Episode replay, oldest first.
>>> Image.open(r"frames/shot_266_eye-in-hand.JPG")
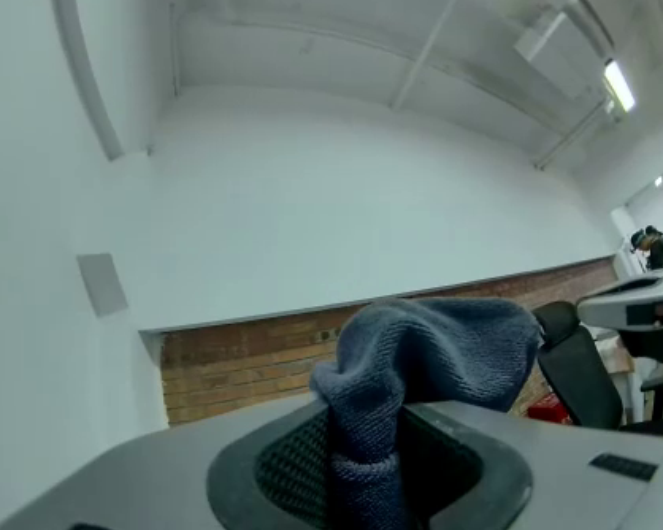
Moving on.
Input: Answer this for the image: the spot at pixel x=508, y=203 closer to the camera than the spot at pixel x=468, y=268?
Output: No.
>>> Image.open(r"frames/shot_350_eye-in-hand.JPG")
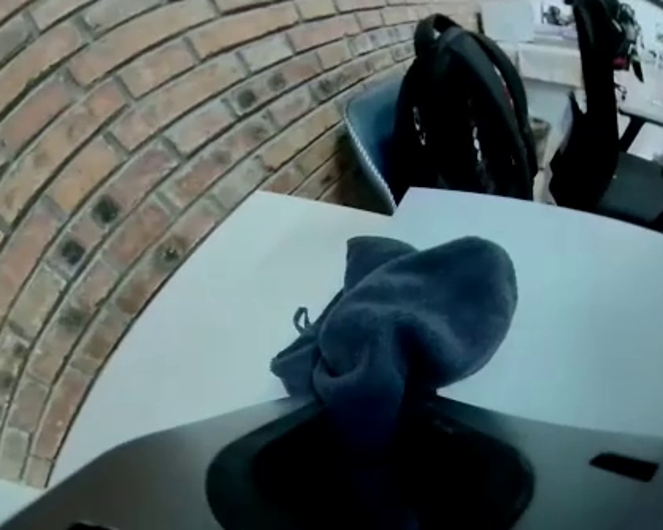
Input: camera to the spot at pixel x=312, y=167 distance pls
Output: 52cm.
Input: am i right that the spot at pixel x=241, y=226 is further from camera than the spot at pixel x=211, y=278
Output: Yes.
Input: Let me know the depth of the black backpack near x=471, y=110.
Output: 37cm.
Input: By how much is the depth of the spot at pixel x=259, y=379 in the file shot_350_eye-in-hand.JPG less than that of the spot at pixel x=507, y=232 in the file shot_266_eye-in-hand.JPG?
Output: 135cm.
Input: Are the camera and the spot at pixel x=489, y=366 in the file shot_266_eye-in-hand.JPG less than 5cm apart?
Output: No.
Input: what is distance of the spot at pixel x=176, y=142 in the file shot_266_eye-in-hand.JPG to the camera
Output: 122cm.
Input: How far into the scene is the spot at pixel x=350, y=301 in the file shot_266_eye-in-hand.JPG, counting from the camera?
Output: 103cm.
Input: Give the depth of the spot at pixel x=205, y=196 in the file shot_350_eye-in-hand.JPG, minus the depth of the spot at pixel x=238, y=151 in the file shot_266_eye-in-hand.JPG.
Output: -90cm.
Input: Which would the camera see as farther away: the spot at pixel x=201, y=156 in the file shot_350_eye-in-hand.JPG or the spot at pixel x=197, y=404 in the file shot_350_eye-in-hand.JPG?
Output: The spot at pixel x=201, y=156 in the file shot_350_eye-in-hand.JPG.
